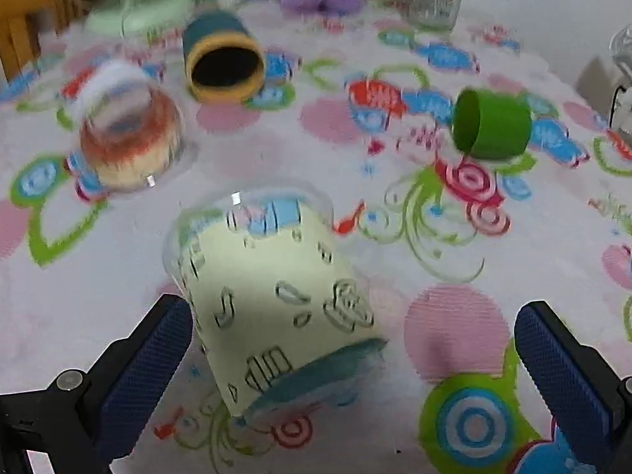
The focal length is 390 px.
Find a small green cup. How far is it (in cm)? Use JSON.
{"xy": [492, 123], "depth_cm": 26.0}
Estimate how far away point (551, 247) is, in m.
0.23
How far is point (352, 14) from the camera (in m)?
0.53
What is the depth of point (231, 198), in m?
0.23
